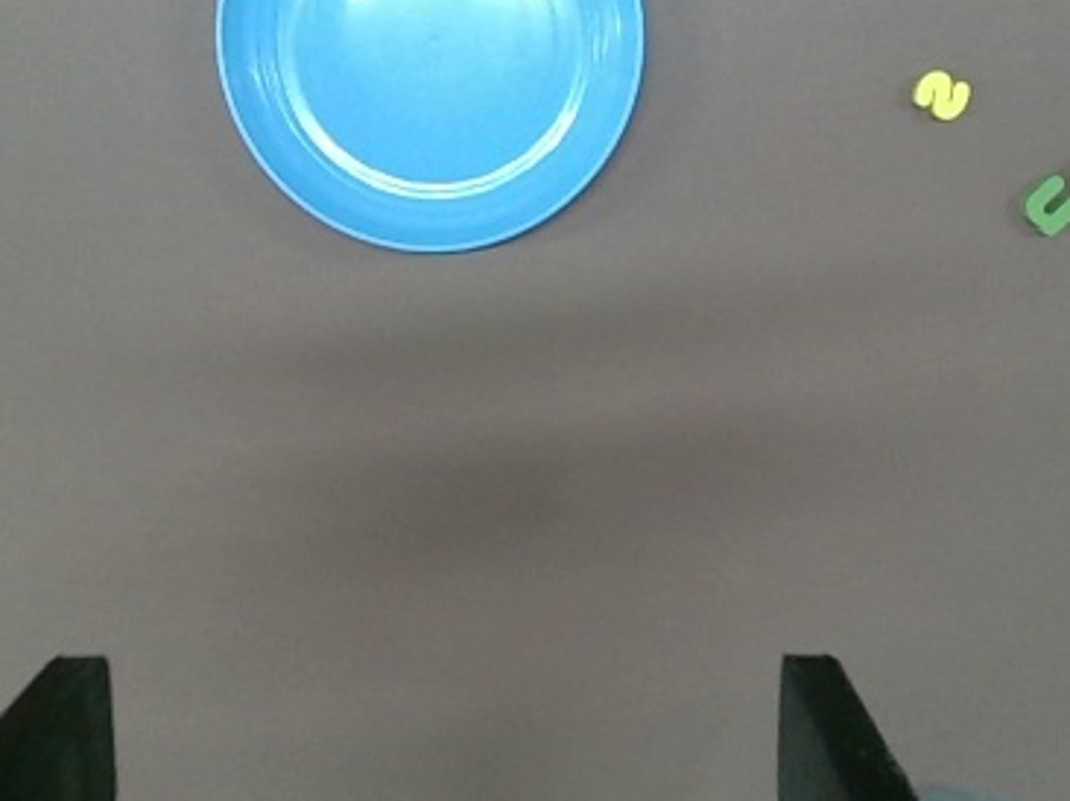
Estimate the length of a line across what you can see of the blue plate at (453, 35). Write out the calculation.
Actual size ≈ 19.7 cm
Edge pixels: (217, 35), (641, 35)
Size in the image = 641 - 217 = 424 px
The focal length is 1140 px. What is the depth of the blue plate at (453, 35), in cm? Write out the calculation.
Depth = focal length * actual size / size in the image = 1140 * 19.7 / 424 = 53.0 cm
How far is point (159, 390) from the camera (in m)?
0.58
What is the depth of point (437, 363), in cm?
57.2
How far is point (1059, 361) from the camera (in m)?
0.57
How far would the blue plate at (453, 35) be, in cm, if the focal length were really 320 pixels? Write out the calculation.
Depth = focal length * actual size / size in the image = 320 * 19.7 / 424 = 14.9 cm
